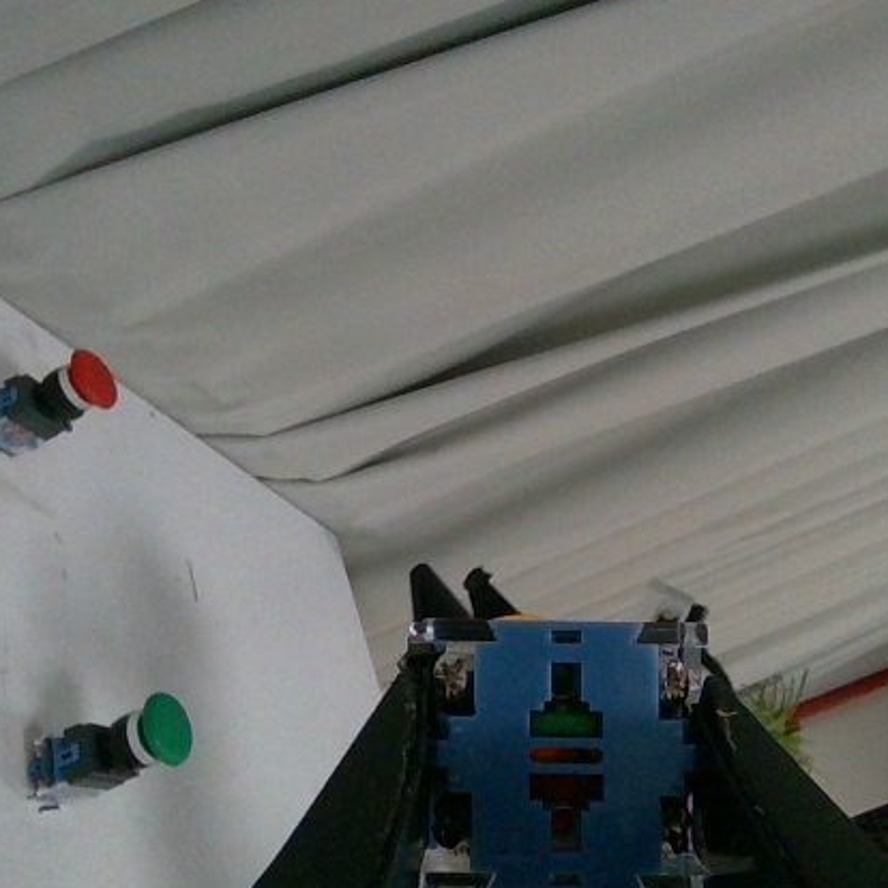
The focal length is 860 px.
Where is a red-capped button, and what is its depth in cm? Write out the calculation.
Position in the image: (91, 376)
Edge pixels: (71, 358), (115, 402)
Size in the image = √((115 − 71)² + (402 − 358)²) = 62 px
Physical size ≈ 3.4 cm
Depth = focal length × physical size / size in the image = 860 × 3.4 / 62 = 47.2 cm
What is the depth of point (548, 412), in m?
0.86
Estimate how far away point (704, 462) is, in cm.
107.9
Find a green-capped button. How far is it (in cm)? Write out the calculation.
Position in the image: (166, 730)
Edge pixels: (166, 693), (166, 762)
Size in the image = 762 − 693 = 69 px
Physical size ≈ 3.4 cm
Depth = focal length × physical size / size in the image = 860 × 3.4 / 69 = 42.4 cm
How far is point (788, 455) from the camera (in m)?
1.13
